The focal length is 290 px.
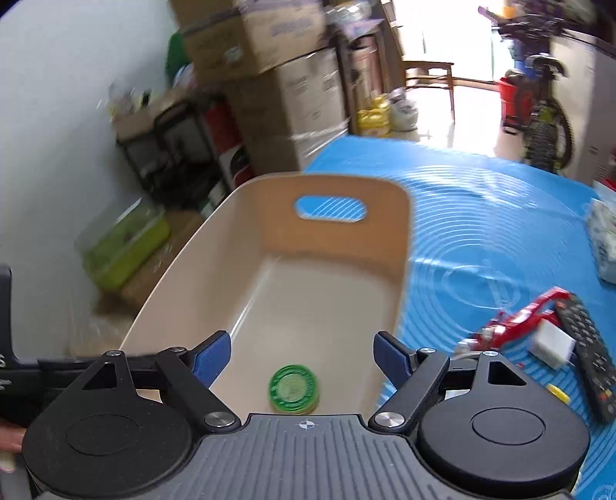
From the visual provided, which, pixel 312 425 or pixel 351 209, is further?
pixel 351 209

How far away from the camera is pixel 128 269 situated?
2.572 ft

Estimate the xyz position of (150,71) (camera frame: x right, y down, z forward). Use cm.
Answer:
(-72.1, -90.9, 92.4)

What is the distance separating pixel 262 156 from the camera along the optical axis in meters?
1.037

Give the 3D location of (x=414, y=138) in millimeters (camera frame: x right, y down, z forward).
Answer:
(611, -768, 1466)

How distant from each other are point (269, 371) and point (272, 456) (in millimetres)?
254

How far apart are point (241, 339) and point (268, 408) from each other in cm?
9.0

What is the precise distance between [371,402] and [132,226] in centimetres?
88.5

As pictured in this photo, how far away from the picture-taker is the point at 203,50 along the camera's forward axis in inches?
25.56

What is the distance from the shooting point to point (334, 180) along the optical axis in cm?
29.9

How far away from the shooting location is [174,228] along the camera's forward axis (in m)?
0.927

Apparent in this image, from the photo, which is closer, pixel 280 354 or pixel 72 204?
pixel 280 354

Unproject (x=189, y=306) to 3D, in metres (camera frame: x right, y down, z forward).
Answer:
(-0.122, 0.037, 0.277)

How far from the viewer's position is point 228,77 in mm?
716

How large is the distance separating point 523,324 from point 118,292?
39.43 inches

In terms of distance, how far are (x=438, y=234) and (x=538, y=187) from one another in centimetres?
26.3

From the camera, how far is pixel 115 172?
3.104 ft

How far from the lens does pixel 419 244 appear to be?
1.195 ft

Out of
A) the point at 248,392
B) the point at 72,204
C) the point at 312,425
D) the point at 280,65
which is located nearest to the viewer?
the point at 312,425

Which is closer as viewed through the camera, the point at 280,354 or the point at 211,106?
the point at 280,354

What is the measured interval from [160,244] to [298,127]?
0.614m

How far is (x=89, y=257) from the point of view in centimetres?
75.2

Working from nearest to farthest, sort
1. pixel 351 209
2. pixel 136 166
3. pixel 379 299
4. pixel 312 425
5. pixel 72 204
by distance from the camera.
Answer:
pixel 312 425 → pixel 379 299 → pixel 351 209 → pixel 72 204 → pixel 136 166
